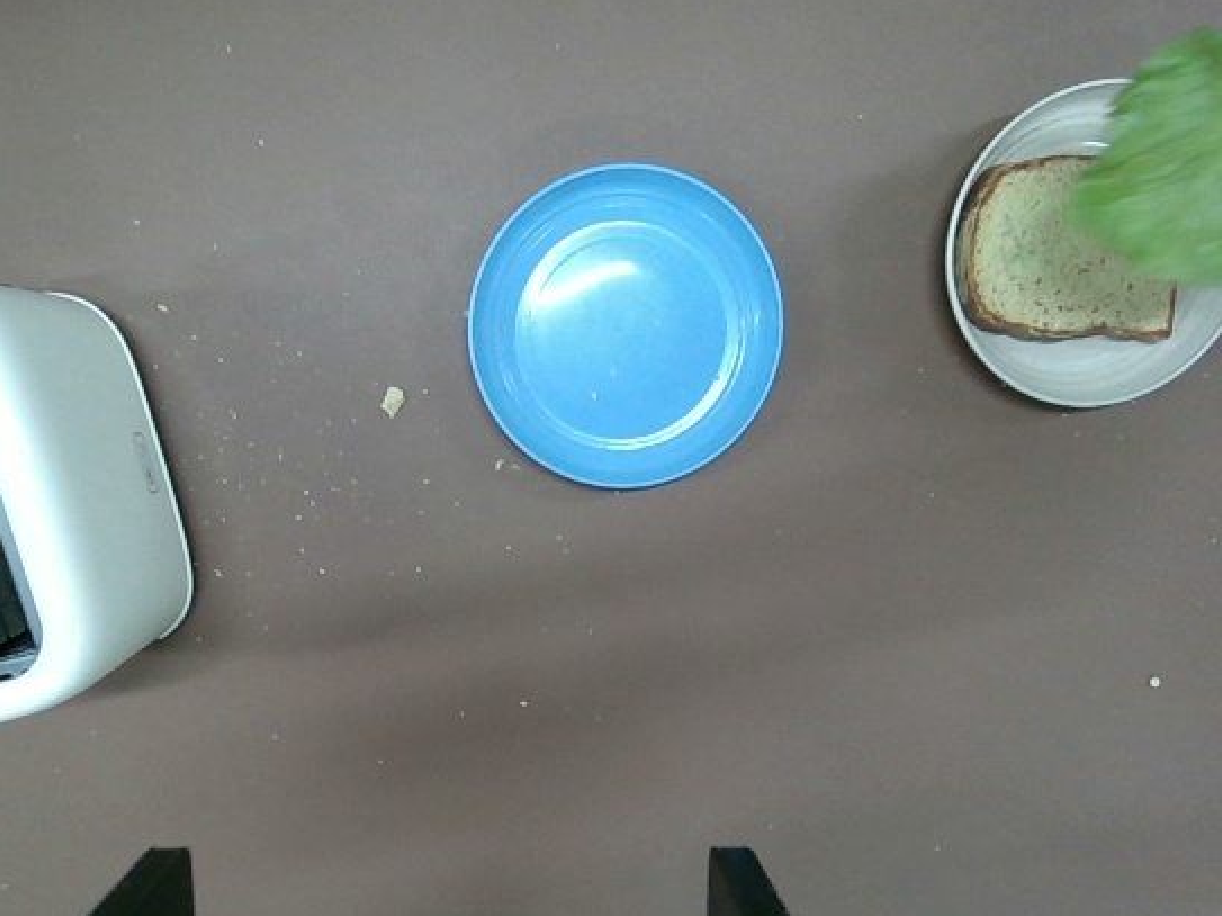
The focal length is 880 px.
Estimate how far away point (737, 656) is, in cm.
60.9
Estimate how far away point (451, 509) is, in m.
0.585
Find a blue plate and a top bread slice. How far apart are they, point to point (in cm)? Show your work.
Blue plate: at (624, 322), depth ~ 55.9 cm
Top bread slice: at (1034, 277), depth ~ 55.0 cm
Difference in the image plane ~ 26.1 cm
Depth difference = 55.9 - 55.0 = 0.9 cm
Distance = sqrt(difference in the image plane**2 + depth difference**2) = sqrt(26.1**2 + 0.9**2) = 26.1 cm
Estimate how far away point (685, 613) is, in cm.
60.3
